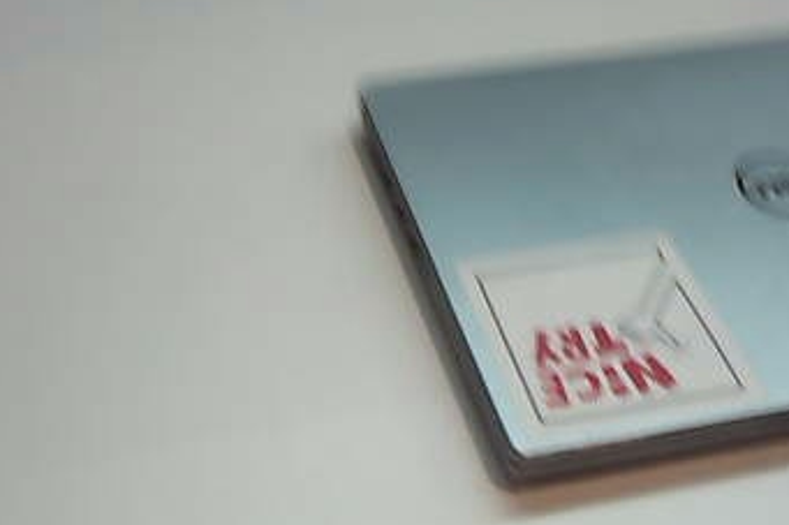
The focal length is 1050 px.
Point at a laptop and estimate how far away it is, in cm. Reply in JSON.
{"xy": [718, 246], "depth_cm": 42.4}
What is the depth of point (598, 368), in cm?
37.6
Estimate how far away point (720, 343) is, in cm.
38.8
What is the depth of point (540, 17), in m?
0.58
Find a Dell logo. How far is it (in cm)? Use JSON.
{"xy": [780, 183], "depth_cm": 45.4}
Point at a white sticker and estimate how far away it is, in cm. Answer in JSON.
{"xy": [607, 329], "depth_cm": 39.0}
